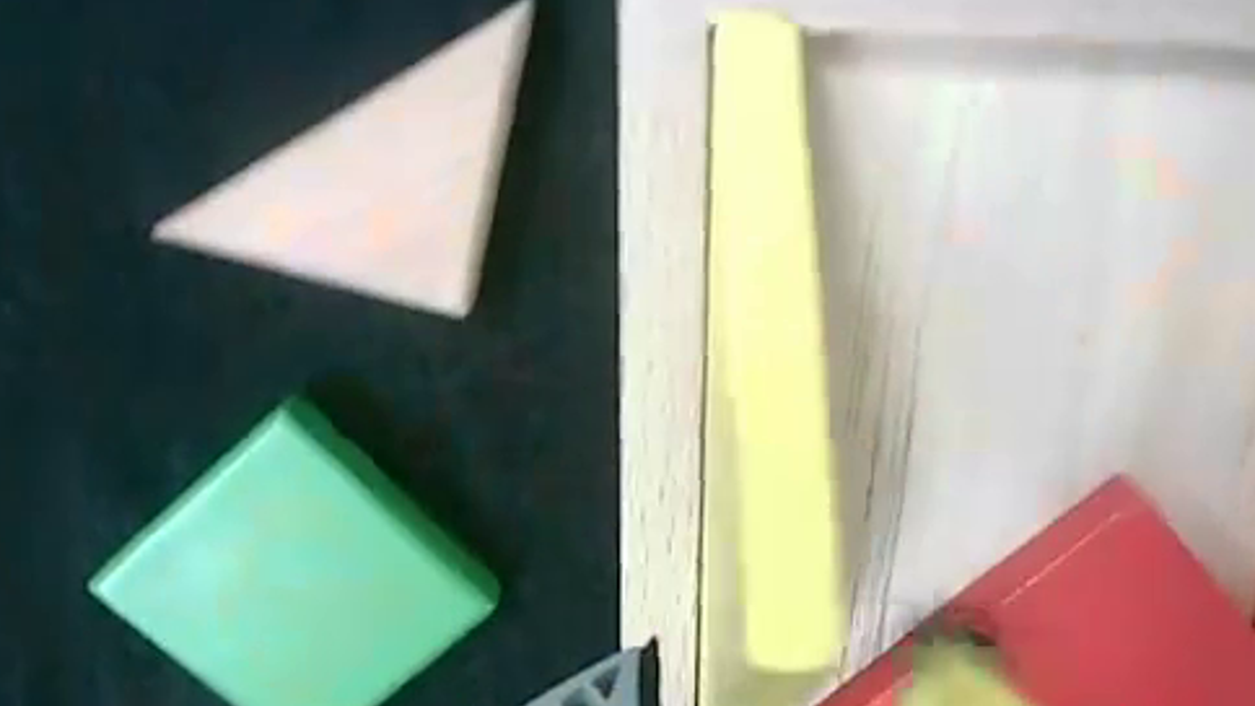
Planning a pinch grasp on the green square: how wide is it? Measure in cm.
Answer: Around 3.5 cm.
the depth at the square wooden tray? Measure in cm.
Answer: Around 13.2 cm.
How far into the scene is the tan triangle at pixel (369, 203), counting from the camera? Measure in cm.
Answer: Around 13.1 cm.
